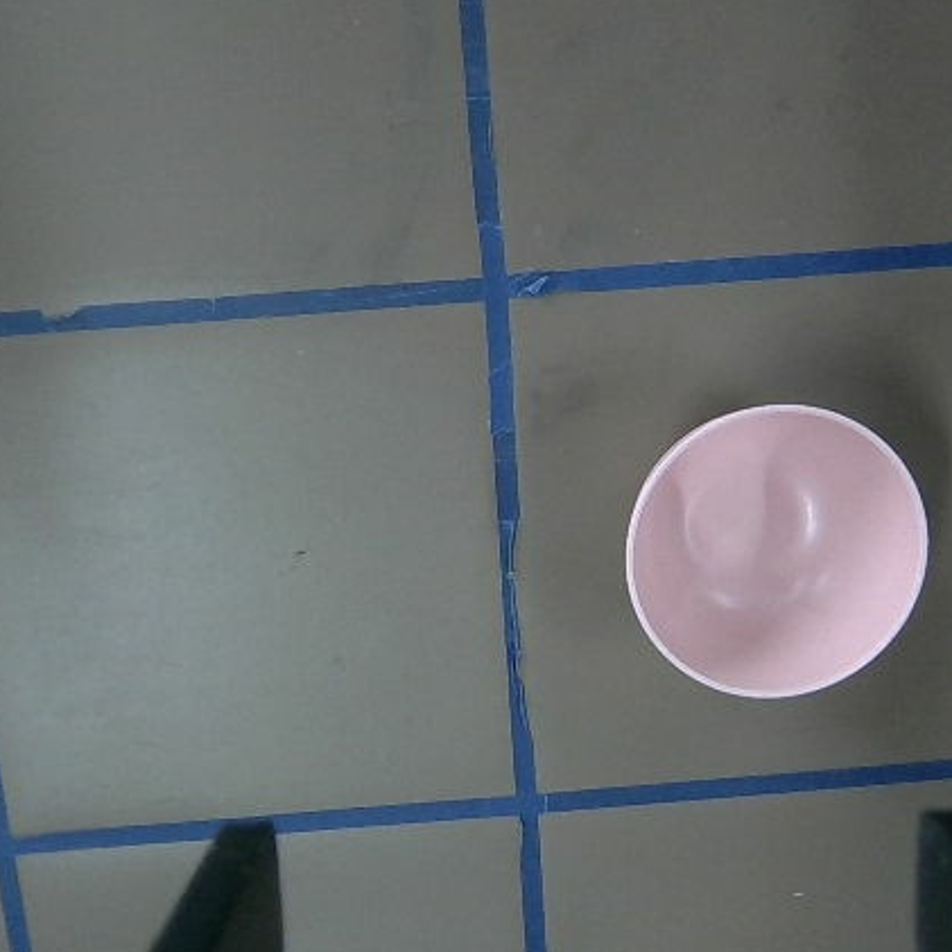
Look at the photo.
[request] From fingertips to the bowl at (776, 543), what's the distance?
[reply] 322 mm
